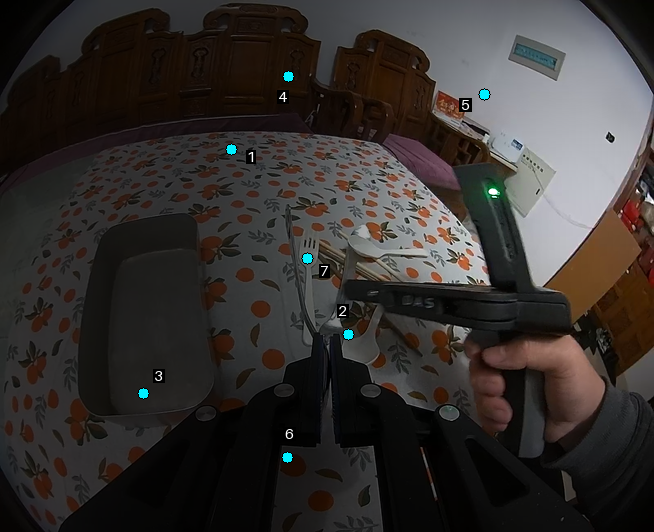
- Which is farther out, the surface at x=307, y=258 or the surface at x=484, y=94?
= surface at x=484, y=94
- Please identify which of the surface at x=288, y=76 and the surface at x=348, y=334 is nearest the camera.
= surface at x=348, y=334
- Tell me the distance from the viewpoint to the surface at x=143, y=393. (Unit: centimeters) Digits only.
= 16.4
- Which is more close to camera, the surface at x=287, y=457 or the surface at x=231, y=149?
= surface at x=287, y=457
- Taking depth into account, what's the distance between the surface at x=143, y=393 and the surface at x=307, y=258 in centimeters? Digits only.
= 24.5
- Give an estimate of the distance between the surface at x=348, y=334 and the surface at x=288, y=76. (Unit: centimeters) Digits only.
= 129.0
